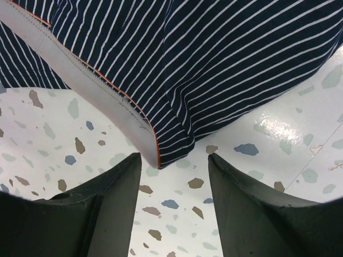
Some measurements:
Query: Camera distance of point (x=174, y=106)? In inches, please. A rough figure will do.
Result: 6 in
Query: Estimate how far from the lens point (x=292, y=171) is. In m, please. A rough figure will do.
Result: 0.18 m
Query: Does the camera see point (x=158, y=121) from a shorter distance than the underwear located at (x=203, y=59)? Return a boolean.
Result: False
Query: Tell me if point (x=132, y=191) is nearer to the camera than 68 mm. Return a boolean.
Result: False
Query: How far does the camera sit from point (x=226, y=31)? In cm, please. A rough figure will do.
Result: 13 cm
